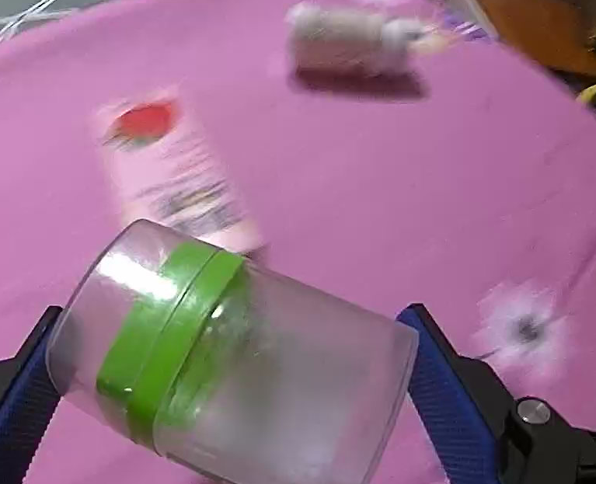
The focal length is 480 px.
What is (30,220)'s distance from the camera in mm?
227

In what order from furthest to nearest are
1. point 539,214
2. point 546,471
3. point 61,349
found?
point 539,214 → point 61,349 → point 546,471

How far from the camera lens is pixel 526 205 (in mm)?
258

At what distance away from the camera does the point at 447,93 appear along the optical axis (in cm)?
32.3

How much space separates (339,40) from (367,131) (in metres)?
0.067

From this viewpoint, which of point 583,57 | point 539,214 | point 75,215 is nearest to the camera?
point 75,215

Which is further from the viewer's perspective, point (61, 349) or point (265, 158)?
point (265, 158)

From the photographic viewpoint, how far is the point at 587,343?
20.3 centimetres

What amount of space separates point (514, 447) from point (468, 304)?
0.147 meters

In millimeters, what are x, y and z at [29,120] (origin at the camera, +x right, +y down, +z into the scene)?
(-176, -79, 272)

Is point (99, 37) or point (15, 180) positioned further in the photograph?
point (99, 37)

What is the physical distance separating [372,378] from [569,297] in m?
0.179

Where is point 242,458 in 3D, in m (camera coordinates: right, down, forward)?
(-0.010, 0.043, 0.087)

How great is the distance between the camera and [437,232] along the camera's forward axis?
24.1 centimetres

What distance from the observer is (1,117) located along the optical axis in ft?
0.887

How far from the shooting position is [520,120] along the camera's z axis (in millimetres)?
310

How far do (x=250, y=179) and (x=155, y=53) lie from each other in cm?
14.7

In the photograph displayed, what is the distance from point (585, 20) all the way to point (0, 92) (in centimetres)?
102.4

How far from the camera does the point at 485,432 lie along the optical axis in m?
0.075

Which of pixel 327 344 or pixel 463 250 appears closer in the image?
pixel 327 344

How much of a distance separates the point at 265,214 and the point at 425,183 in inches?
3.67

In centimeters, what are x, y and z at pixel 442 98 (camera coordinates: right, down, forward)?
(10.5, -9.9, 31.8)

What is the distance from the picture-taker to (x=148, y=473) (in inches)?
6.30
